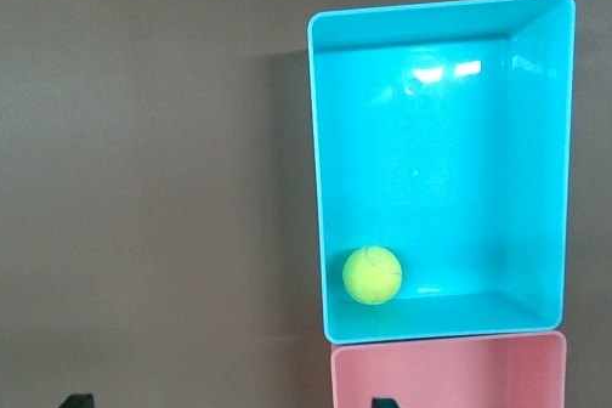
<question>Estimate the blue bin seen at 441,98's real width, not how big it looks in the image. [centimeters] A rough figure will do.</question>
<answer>~25 cm.</answer>
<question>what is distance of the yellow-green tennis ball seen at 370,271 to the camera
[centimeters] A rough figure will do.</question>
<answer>~51 cm.</answer>
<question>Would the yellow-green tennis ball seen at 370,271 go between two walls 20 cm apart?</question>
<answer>Yes.</answer>
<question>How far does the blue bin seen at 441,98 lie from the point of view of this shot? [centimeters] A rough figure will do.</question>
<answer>~53 cm.</answer>
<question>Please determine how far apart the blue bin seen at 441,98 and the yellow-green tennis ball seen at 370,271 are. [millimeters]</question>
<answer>~214 mm.</answer>
